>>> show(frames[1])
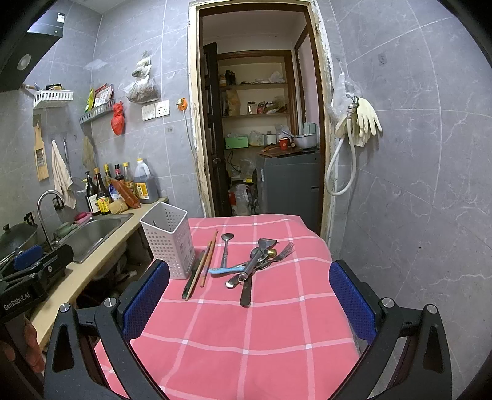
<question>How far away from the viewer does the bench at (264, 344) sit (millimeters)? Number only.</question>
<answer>246</answer>
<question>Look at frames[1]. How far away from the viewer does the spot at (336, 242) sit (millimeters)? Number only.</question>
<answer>1102</answer>
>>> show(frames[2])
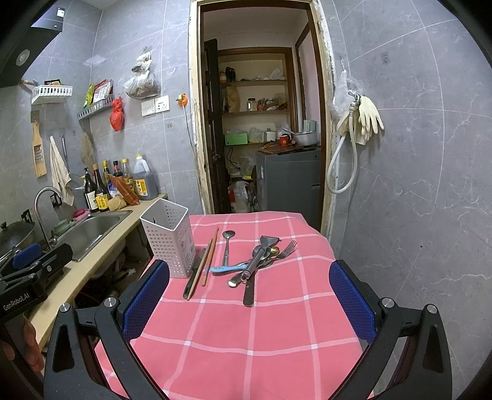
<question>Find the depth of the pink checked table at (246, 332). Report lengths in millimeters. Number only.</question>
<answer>265</answer>
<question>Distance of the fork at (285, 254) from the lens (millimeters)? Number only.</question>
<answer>444</answer>
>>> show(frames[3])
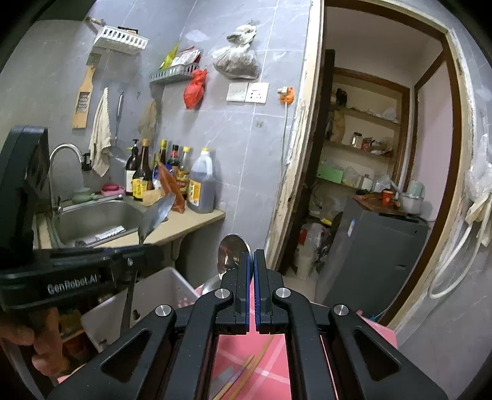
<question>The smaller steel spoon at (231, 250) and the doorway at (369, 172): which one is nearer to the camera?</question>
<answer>smaller steel spoon</answer>
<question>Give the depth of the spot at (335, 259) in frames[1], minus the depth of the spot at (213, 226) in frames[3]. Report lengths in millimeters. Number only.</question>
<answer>320</answer>
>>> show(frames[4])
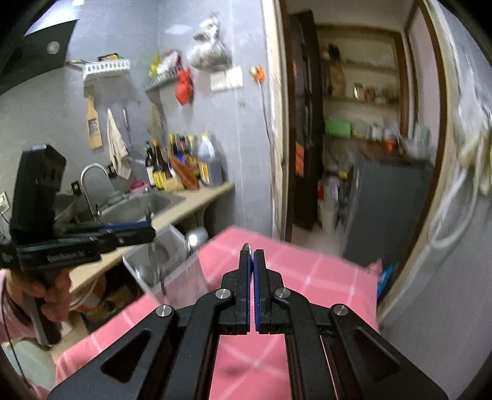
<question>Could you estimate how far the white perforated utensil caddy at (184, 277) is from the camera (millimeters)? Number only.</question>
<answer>296</answer>
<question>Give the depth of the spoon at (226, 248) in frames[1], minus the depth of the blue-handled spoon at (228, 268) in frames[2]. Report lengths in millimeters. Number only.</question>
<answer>91</answer>
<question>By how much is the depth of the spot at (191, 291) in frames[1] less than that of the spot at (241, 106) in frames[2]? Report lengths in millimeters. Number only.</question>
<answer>1665</answer>
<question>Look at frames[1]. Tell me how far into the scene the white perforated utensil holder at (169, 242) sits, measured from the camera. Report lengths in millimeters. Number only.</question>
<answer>377</answer>
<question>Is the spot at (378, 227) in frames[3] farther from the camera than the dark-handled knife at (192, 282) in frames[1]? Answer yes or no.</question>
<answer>Yes.</answer>
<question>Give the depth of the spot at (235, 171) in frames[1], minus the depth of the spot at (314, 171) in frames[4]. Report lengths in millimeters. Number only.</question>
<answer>807</answer>
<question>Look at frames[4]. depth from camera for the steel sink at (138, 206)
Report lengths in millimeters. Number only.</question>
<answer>909</answer>
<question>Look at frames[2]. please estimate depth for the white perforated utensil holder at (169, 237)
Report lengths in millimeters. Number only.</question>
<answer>364</answer>
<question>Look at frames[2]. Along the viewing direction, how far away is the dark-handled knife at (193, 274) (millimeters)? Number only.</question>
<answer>418</answer>
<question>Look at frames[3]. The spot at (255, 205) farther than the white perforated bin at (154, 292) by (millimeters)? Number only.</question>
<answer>563</answer>
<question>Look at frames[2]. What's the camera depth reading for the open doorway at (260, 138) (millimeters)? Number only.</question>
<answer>2075</answer>
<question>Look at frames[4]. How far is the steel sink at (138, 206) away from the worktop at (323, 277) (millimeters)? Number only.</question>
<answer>941</answer>
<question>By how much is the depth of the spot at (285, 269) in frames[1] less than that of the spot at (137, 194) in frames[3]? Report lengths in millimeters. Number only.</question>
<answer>300</answer>
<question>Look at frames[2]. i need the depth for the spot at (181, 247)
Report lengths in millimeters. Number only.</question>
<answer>397</answer>
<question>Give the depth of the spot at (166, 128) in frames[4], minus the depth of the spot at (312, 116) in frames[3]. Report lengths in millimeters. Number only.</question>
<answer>419</answer>
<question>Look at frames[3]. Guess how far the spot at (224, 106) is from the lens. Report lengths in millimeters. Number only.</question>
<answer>691</answer>
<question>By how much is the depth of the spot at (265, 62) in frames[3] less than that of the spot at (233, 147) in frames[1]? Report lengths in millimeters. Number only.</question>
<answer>1455</answer>
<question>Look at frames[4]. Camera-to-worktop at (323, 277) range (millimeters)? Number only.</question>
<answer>375</answer>
